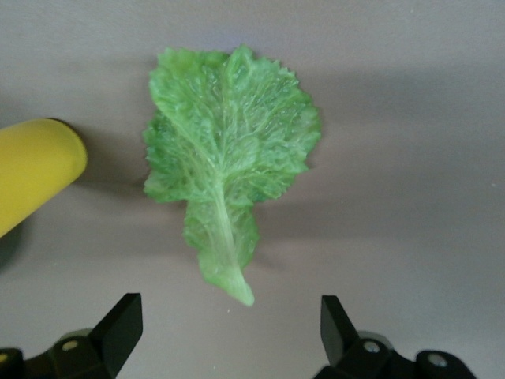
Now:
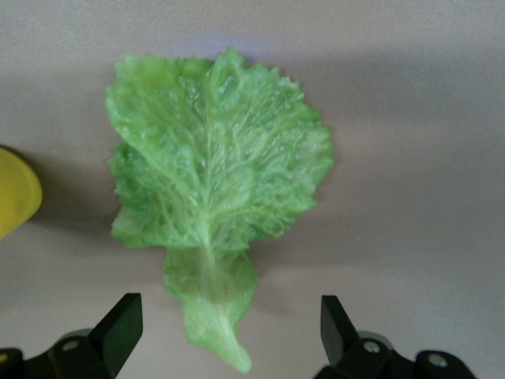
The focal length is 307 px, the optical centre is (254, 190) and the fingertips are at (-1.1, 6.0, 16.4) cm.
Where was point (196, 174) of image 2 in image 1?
[214, 141]
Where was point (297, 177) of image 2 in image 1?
[292, 145]
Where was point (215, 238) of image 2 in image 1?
[227, 195]
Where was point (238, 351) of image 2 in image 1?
[245, 288]
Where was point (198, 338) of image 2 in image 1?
[212, 276]
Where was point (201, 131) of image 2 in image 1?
[218, 109]
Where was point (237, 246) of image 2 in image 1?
[244, 202]
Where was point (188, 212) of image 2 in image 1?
[206, 173]
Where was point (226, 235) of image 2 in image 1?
[235, 193]
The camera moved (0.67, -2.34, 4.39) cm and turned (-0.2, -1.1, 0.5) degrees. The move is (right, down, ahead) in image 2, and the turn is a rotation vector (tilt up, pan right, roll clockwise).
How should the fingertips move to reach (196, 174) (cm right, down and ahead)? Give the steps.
Match in image 1: (214, 141)
Lens distortion: small
With the camera's turn undone = (214, 141) rotated by (0.2, 1.1, -0.5) degrees = (220, 140)
Shift in y = 140 − 174 = -34 px
Pixels from centre = 140 − 190 = -50 px
Depth = (focal length × move down − pixels from centre × move ahead) ÷ shift = (307 × (-2.34) − (-50) × 4.39) ÷ (-34) = (-718.38 − (-219.5)) ÷ (-34) = -498.88 ÷ (-34) = 14.7 cm
Right of the camera = (x − centre x) × depth ÷ focal length = (196 − 254) × 14.7 ÷ 307 = -2.8 cm
Down from the camera = (y − centre y) × depth ÷ focal length = (174 − 190) × 14.7 ÷ 307 = -0.8 cm
Offset = (right, down, depth) − fingertips = (-2.8, -0.8, 14.7) − (-1.1, 6.0, 16.4) = (-1.7, -6.8, -1.7) cm
Would closing now pinch that exact spot? no
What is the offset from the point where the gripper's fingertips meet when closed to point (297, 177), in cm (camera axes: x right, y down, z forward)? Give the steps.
Match in image 1: (292, 145)
Lens distortion: small
With the camera's turn undone = (292, 145) rotated by (0.2, 1.1, -0.5) degrees = (298, 143)
Shift in y = 143 − 177 = -34 px
Pixels from centre = 143 − 190 = -47 px
Depth = (focal length × move down − pixels from centre × move ahead) ÷ shift = (307 × (-2.34) − (-47) × 4.39) ÷ (-34) = (-718.38 − (-206.33)) ÷ (-34) = -512.05 ÷ (-34) = 15.1 cm
Right of the camera = (x − centre x) × depth ÷ focal length = (297 − 254) × 15.1 ÷ 307 = 2.1 cm
Down from the camera = (y − centre y) × depth ÷ focal length = (177 − 190) × 15.1 ÷ 307 = -0.6 cm
Offset = (right, down, depth) − fingertips = (2.1, -0.6, 15.1) − (-1.1, 6.0, 16.4) = (3.2, -6.6, -1.3) cm
Would closing now pinch that exact spot? no
